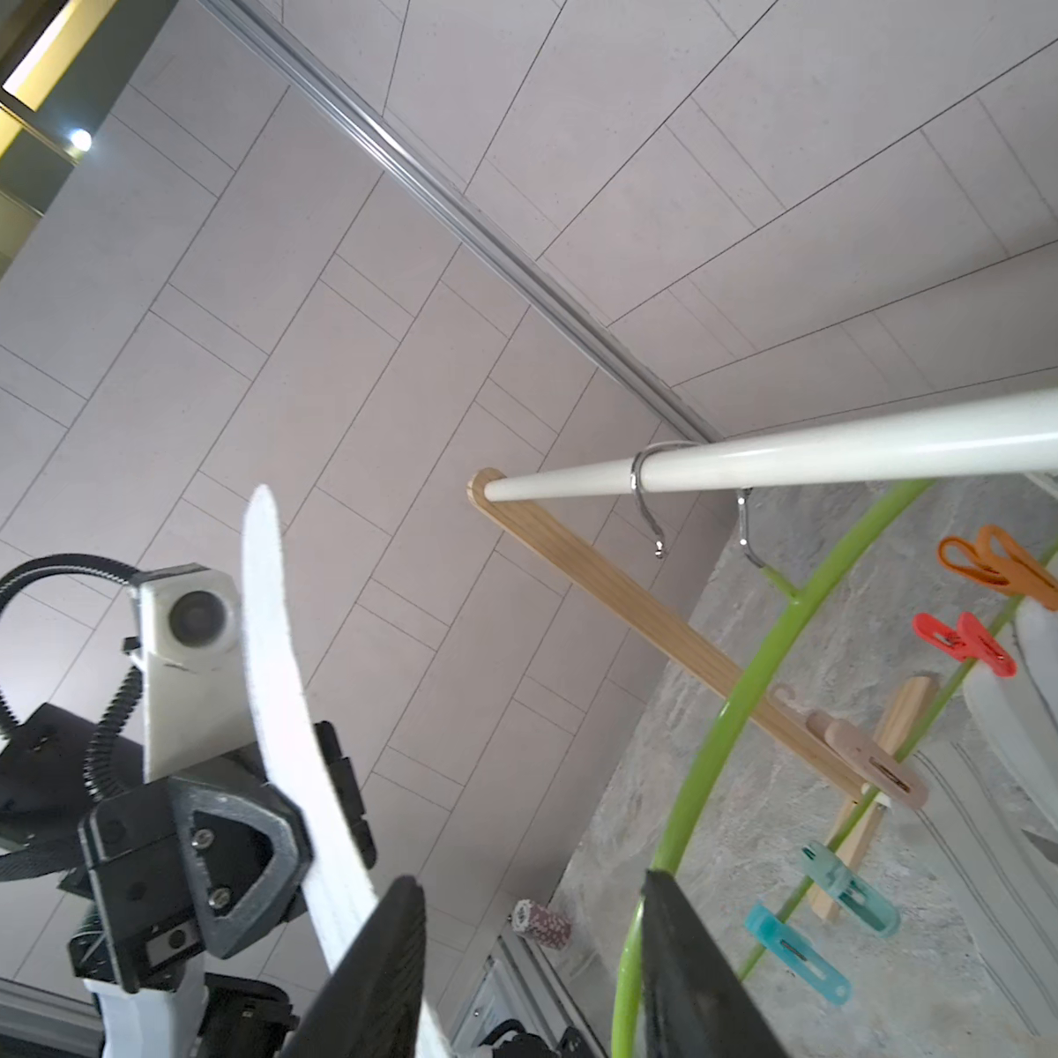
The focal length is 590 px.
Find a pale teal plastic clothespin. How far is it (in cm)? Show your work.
Location: (775, 935)
Endpoints: (750, 911), (847, 998)
Size in the image = √((847 − 750)² + (998 − 911)²) = 130 px
Real size ≈ 6.0 cm
Distance = focal length × real size ÷ size in the image = 590 × 6.0 ÷ 130 = 27.2 cm
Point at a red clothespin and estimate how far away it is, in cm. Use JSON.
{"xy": [964, 641], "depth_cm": 28.6}
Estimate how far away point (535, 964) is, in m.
0.803
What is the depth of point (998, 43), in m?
0.359
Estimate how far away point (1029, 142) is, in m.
0.393
